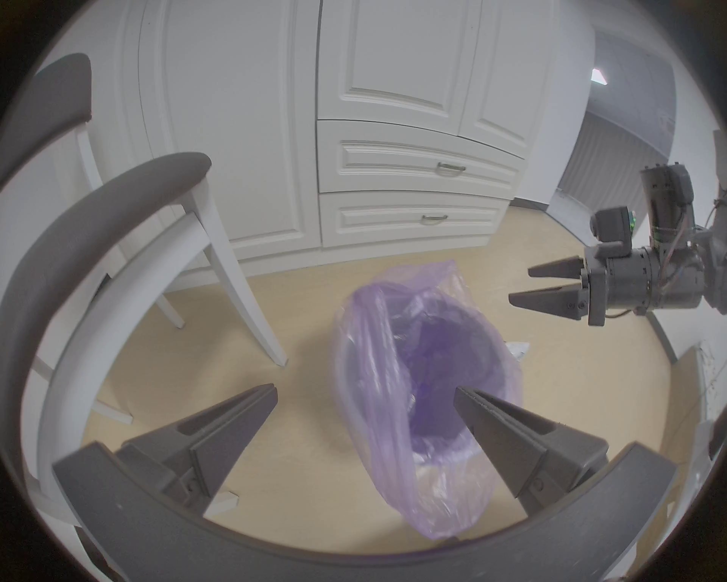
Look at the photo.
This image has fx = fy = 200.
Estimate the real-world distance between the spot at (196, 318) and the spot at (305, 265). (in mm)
around 400 mm

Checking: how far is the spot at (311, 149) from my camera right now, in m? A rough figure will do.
around 0.39 m

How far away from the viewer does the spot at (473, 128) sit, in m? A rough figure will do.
around 0.43 m

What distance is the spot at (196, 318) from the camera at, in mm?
around 491 mm

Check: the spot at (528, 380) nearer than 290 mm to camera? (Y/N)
N

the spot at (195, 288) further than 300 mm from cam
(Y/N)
Y

